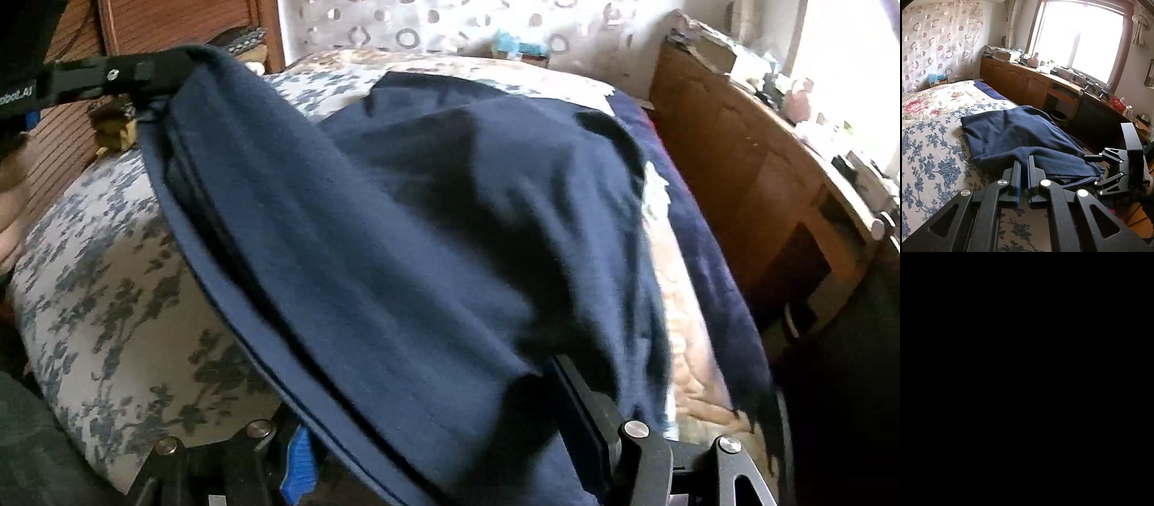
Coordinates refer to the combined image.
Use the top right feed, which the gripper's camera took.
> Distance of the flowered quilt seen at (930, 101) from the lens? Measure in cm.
75.3 centimeters
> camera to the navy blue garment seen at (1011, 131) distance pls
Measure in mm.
292 millimeters
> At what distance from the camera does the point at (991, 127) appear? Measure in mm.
307 millimeters
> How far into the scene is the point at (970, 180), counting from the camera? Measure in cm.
19.6 centimeters
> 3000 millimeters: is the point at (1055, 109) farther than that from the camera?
no
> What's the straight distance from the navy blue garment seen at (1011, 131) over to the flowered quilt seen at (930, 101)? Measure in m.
0.940 meters
